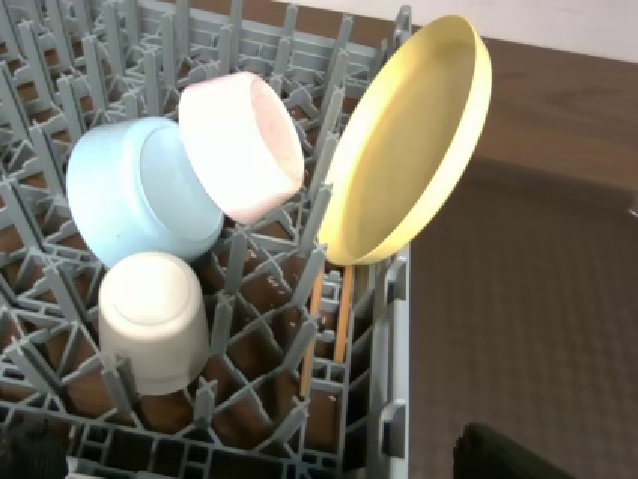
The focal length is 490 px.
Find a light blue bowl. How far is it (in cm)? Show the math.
Pixel: (142, 205)
Opposite edges: (78, 226), (192, 168)
Apparent size = sqrt((192 - 78)**2 + (226 - 168)**2) = 128 px
True size ~ 8.5 cm
Depth = focal length * true size / apparent size = 490 * 8.5 / 128 = 32.5 cm
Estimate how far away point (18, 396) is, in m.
0.331
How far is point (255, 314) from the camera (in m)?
0.376
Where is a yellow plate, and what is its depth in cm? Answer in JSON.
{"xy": [413, 130], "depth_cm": 36.9}
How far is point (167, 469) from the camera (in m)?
0.325
